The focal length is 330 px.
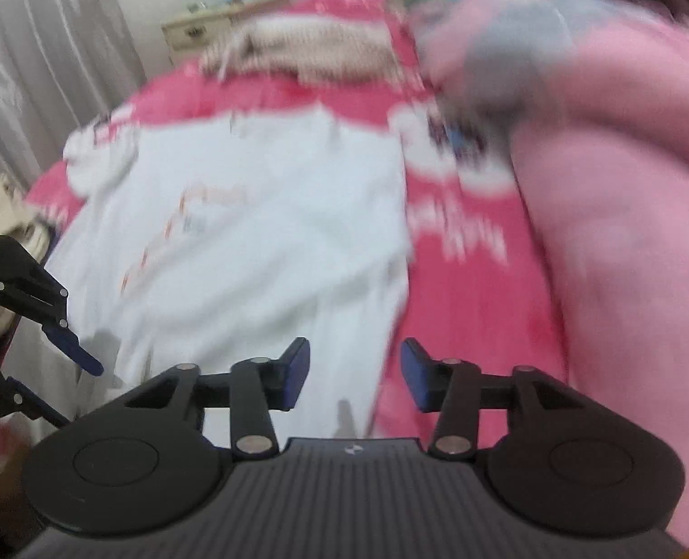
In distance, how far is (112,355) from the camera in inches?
10.67

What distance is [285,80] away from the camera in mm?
567

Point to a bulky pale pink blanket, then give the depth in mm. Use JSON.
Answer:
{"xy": [619, 214], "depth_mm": 176}

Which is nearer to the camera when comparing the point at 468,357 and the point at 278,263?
the point at 468,357

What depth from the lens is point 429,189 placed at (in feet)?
1.183

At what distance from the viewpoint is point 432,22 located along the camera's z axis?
49.0 cm

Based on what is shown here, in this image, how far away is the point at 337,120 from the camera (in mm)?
446

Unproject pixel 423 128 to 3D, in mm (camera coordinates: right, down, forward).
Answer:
(112, -216, 437)

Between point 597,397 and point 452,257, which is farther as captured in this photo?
point 452,257

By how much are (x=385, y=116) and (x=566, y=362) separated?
0.410 metres

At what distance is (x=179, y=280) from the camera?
314 millimetres

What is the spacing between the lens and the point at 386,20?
758mm

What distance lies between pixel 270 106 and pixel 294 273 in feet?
1.209

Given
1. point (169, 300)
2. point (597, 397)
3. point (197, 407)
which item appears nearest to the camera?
point (197, 407)

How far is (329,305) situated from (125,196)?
0.367 metres

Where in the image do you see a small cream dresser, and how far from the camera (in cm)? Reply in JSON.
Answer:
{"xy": [194, 29], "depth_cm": 109.6}

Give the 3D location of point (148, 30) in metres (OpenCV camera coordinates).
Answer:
(-1.004, -1.233, 1.126)

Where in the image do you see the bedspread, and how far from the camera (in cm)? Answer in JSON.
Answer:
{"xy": [464, 304], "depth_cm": 27.3}

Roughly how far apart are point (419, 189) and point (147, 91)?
739mm

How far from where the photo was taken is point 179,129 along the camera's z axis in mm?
488
